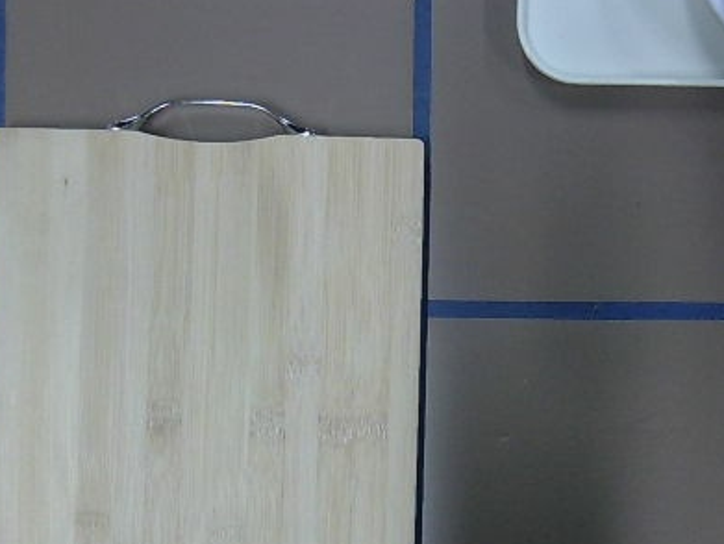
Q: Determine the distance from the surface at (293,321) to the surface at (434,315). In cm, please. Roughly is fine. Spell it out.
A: eight centimetres
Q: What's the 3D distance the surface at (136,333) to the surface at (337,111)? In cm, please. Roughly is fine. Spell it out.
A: seventeen centimetres
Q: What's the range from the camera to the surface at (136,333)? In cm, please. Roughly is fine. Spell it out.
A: forty-nine centimetres
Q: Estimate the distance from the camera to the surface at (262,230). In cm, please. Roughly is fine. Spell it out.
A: forty-nine centimetres
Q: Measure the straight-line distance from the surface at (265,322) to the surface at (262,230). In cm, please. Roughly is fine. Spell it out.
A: five centimetres
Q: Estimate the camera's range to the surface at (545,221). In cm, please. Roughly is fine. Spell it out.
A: forty-eight centimetres
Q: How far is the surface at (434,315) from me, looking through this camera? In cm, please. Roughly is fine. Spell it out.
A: forty-eight centimetres
